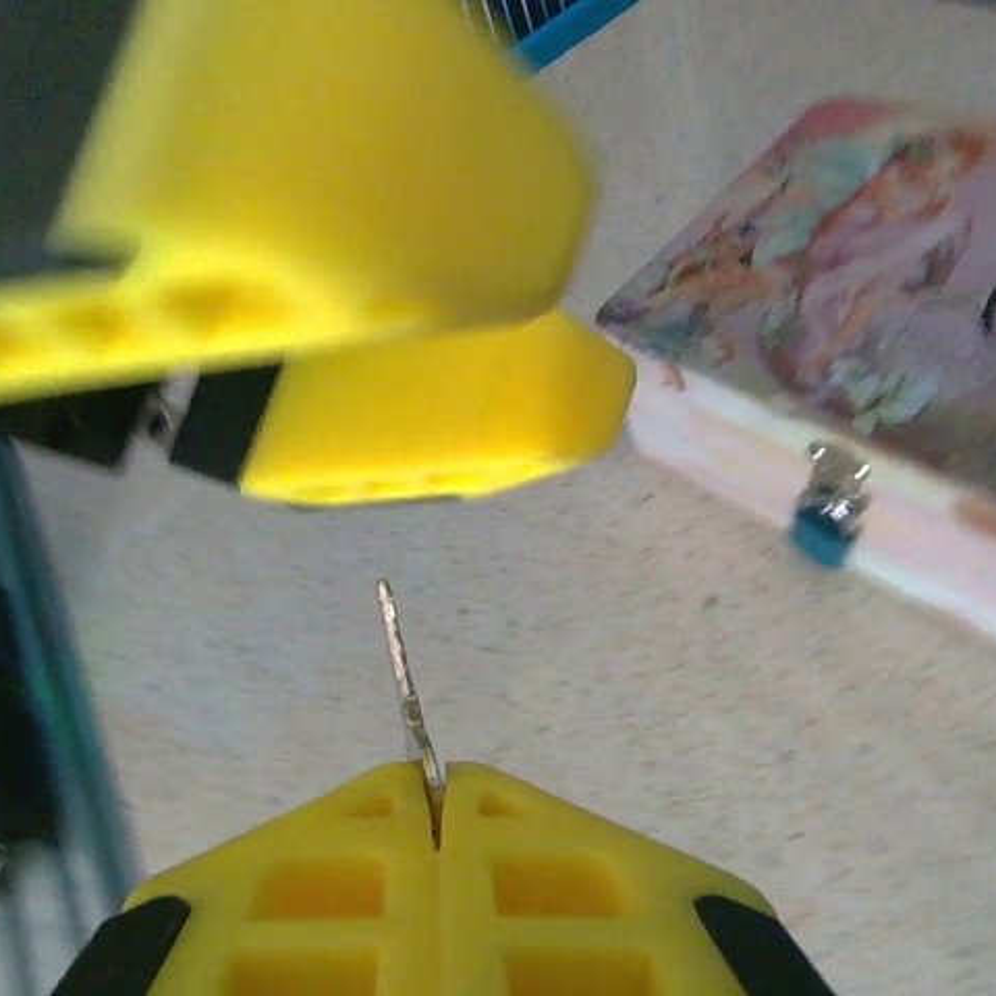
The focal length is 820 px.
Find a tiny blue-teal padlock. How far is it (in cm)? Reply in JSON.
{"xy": [828, 517], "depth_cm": 30.7}
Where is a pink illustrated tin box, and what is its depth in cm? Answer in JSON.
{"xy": [922, 312], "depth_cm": 29.9}
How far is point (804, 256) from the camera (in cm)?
33.4
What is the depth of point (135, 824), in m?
0.393
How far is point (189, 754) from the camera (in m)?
0.406
